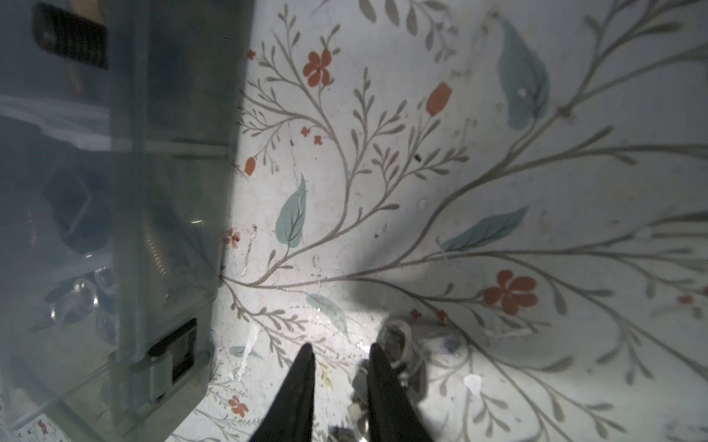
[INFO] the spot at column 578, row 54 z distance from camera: 7 cm
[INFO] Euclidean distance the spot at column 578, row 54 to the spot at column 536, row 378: 10 cm
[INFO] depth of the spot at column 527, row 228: 8 cm
